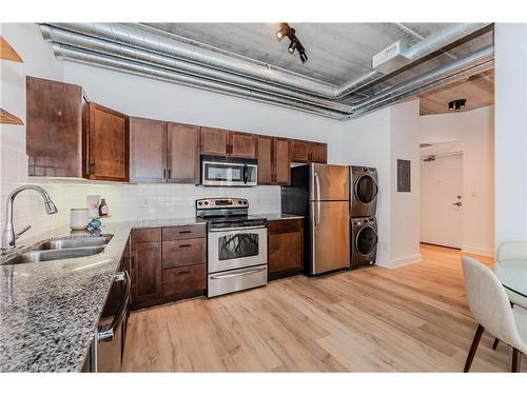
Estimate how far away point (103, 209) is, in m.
2.646
